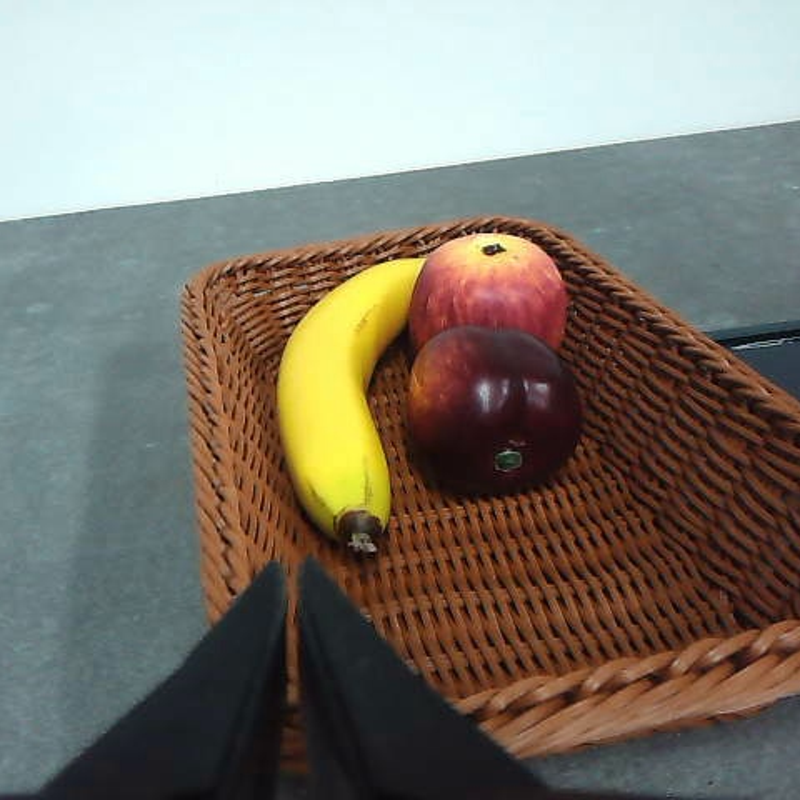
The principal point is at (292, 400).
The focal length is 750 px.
I need the 3D location of the banana in the camera's coordinate frame (x right, y down, z forward). What is it in mm? -> [15, 18, 268]
Hey, could you tell me where the red apple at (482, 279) sits relative to the gripper camera? Give me x, y, z in mm, with the axes defined as x right, y down, z forward. -> [80, -51, 318]
